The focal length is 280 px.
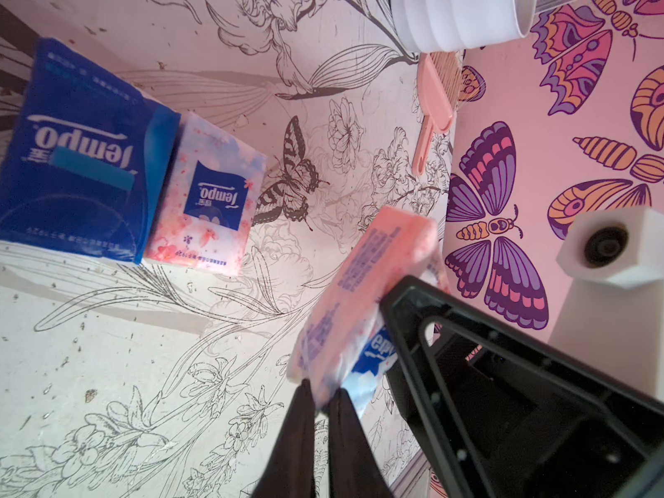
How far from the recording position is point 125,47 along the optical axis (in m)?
0.132

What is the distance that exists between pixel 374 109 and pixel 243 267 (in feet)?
0.666

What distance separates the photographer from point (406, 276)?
8.9cm

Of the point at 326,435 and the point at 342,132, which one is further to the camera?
the point at 326,435

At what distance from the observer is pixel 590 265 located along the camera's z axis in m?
0.128

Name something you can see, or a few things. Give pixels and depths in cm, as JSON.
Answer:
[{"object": "floral packet", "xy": [205, 193], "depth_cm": 14.3}, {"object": "desk", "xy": [68, 366], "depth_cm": 13.2}, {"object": "blue packet", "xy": [71, 151], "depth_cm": 10.2}, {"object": "pink packet", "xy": [373, 280], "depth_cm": 9.0}]

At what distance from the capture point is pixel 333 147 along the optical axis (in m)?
0.249

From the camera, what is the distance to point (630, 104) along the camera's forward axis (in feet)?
1.283

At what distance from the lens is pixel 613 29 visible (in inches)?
15.55

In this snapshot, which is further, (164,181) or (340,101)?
(340,101)

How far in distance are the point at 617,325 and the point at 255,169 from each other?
18.0 centimetres

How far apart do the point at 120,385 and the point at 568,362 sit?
0.652ft

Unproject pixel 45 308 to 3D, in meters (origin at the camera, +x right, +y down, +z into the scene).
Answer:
(-0.131, 0.025, 0.123)

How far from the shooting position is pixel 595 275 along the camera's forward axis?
0.123 metres

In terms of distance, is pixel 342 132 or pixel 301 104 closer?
pixel 301 104

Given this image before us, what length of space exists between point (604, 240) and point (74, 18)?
250mm

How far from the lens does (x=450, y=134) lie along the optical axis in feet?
1.471

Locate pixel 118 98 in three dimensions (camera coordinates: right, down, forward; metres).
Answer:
(-0.088, -0.058, 0.111)
